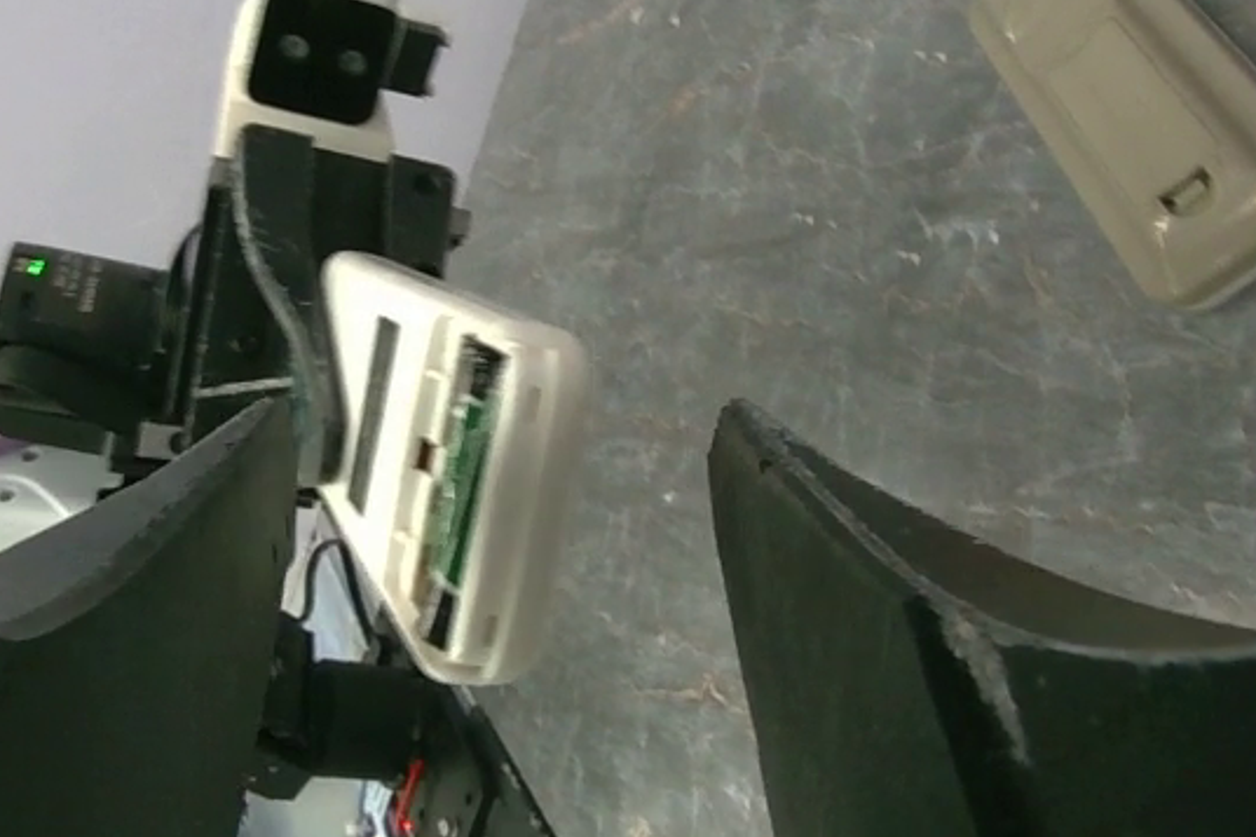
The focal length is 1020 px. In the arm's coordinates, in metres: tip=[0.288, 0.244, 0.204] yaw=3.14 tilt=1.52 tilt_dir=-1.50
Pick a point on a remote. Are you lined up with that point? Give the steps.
Remote: at (451, 453)
Where the gripper would land if lowered vertically: (501, 417)
Gap right in the picture ≈ -0.012 m
Gap up in the picture ≈ -0.001 m
Picture right, in the arm's axes = (cos(yaw), sin(yaw)) = (cos(3.14), sin(3.14)) = (-1.000, 0.002)
Picture up, in the arm's axes = (-sin(yaw), cos(yaw)) = (-0.002, -1.000)
Move = gap right · picture right + gap up · picture up = -0.012 · (-1.000, 0.002) + (-0.001) · (-0.002, -1.000) = (0.012, 0.001) m
Target = tip + move = (0.288, 0.244) + (0.012, 0.001) = (0.300, 0.245) m
Distance to move = √(0.012² + 0.001²) = 0.012 m
Lined up (within 0.02 m)? 0.012 < 0.02, so yes
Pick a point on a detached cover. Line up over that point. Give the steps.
Detached cover: at (1158, 137)
Where the gripper would land if lowered vertically: (501, 417)
Gap right in the picture ≈ 0.037 m
Gap up in the picture ≈ 0.106 m
Picture right, in the arm's axes = (cos(yaw), sin(yaw)) = (cos(3.14), sin(3.14)) = (-1.000, 0.002)
Picture up, in the arm's axes = (-sin(yaw), cos(yaw)) = (-0.002, -1.000)
Move = gap right · picture right + gap up · picture up = 0.037 · (-1.000, 0.002) + 0.106 · (-0.002, -1.000) = (-0.037, -0.106) m
Target = tip + move = (0.288, 0.244) + (-0.037, -0.106) = (0.251, 0.138) m
Distance to move = √((-0.037)² + (-0.106)²) = 0.112 m
Lined up before the move (within 0.02 m)? 0.112 ≥ 0.02, so no
